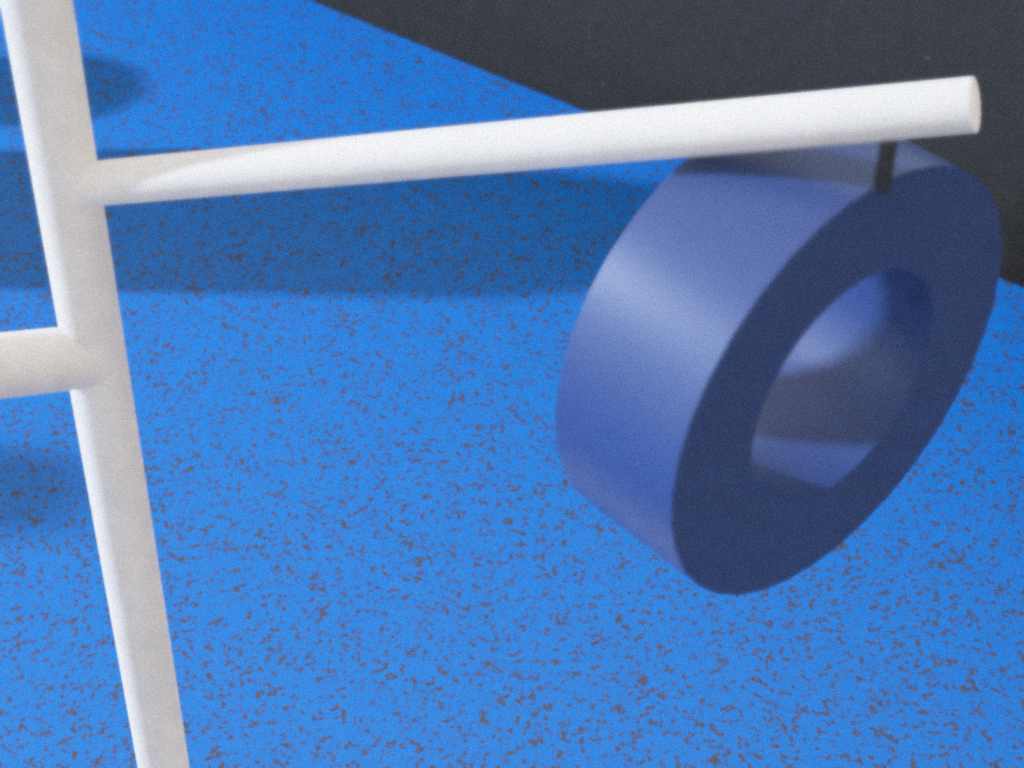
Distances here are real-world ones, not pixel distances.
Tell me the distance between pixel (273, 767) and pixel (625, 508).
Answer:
Approximately 14.1 inches.
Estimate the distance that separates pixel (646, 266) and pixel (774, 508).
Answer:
I'd say 1.5 inches.
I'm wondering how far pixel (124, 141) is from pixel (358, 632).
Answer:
About 12.2 inches.
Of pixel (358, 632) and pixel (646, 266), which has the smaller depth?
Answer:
It's pixel (646, 266).
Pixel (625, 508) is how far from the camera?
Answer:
Roughly 8.5 inches.
